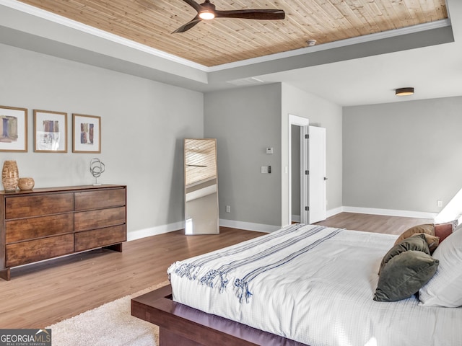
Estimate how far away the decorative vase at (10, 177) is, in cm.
373.8
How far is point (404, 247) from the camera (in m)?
1.954
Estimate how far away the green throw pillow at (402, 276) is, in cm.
165.3
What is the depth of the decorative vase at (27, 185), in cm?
382.8
